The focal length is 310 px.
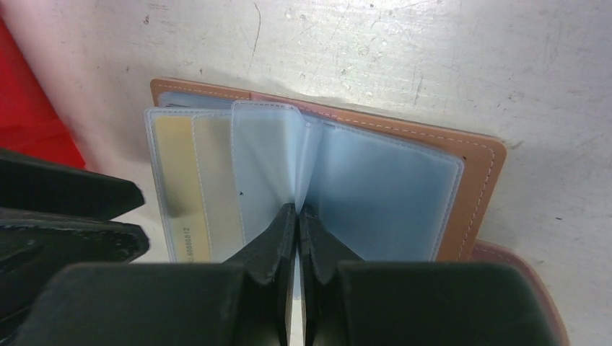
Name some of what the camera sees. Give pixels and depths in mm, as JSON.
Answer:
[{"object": "gold credit card", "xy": [180, 173], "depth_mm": 139}]

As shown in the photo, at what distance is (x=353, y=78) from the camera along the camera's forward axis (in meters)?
0.117

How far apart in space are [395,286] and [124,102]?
19.9 cm

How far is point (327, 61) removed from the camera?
11.9 cm

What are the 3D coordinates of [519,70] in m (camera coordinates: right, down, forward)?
(0.065, -0.031, 0.093)

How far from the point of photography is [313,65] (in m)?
0.122

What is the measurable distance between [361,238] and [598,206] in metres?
0.077

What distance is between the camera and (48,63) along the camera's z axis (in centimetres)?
20.5

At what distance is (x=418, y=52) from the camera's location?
103mm

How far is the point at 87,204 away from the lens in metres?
0.153

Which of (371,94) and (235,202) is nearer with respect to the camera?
(371,94)

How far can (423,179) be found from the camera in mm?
110

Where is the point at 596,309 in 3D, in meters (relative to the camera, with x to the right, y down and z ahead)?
(0.103, 0.048, 0.109)

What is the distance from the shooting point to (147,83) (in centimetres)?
16.9

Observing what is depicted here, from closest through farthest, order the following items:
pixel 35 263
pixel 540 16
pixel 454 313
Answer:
pixel 454 313 → pixel 540 16 → pixel 35 263

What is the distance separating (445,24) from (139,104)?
161mm

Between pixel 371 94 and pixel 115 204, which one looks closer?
pixel 371 94

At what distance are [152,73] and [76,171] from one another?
62mm
